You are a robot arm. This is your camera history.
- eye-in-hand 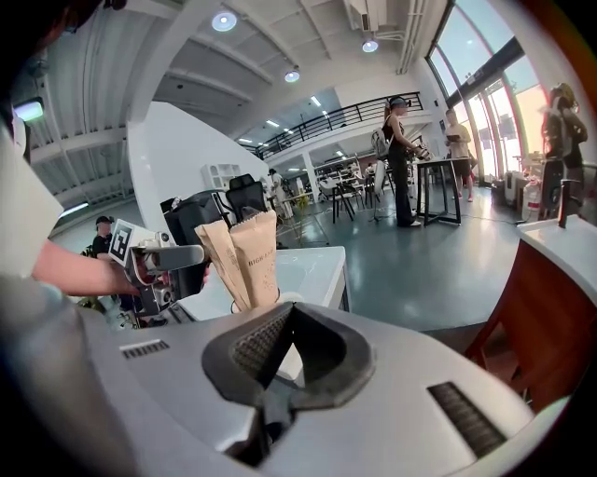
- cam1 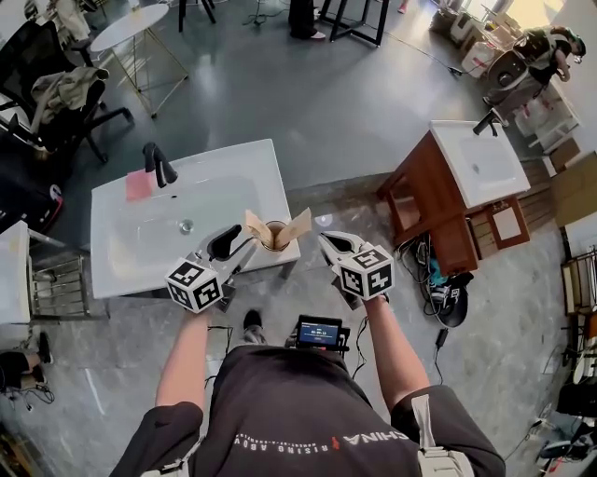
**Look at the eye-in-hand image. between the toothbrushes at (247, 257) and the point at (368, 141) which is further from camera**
point at (368, 141)

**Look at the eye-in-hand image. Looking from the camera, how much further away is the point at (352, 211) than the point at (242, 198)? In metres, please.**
0.82

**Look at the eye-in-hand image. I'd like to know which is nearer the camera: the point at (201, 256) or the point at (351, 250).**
point at (201, 256)

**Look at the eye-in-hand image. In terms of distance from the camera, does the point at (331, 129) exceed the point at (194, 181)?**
yes

